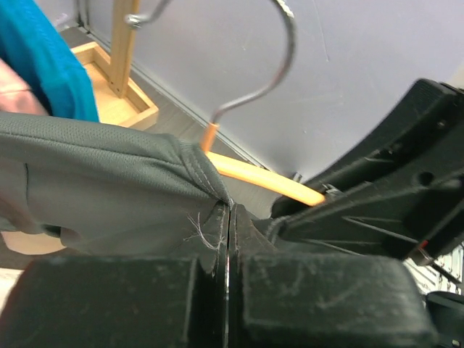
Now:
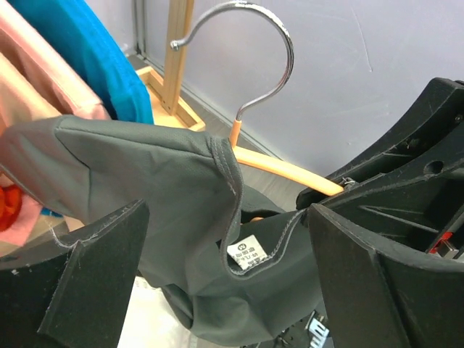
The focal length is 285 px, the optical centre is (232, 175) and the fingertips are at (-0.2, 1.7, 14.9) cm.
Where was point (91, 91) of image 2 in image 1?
[14, 74]
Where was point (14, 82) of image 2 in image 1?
out of view
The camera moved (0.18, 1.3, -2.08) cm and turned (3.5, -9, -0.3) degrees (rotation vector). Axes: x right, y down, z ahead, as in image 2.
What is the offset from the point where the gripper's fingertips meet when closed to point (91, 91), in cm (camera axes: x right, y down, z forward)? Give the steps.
Match in image 1: (14, 74)
Lens distortion: small, but there's too little parallax to triangulate reliably
Depth by eye ~ 24.3 cm
Right of the camera = (x - centre x) * depth / focal length = (91 - 232) * 24.3 / 285 = -12.0 cm
Down from the camera = (y - centre y) * depth / focal length = (91 - 175) * 24.3 / 285 = -7.2 cm
Offset = (right, down, depth) - fingertips = (-12.0, -7.2, 24.3) - (-0.2, 1.7, 14.9) = (-11.8, -8.9, 9.4) cm
Between the fingers? no
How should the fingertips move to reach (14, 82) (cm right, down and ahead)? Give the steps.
Match in image 1: out of view, so can't triangulate
Depth by eye ~ 21.0 cm
Right of the camera ~ -16.2 cm
Down from the camera ~ -7.0 cm
Offset = (right, down, depth) - fingertips = (-16.2, -7.0, 21.0) - (-0.2, 1.7, 14.9) = (-16.0, -8.7, 6.1) cm
Between the fingers? no
